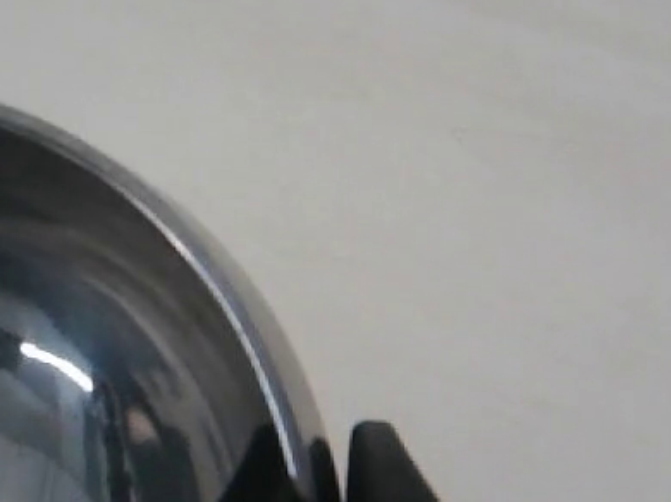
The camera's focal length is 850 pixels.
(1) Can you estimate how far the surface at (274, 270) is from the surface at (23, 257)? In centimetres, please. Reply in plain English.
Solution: approx 16.4 centimeters
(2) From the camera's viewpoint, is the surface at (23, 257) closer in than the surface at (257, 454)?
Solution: no
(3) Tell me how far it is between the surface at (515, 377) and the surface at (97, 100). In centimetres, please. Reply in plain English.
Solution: About 19.2 centimeters, straight-line.
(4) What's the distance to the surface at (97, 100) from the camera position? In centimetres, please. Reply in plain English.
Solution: It's 33.5 centimeters away.
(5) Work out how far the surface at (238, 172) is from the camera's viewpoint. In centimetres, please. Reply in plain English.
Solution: Somewhere near 31.3 centimeters.
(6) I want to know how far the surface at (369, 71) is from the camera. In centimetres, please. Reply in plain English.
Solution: The surface at (369, 71) sits about 31.1 centimeters away.
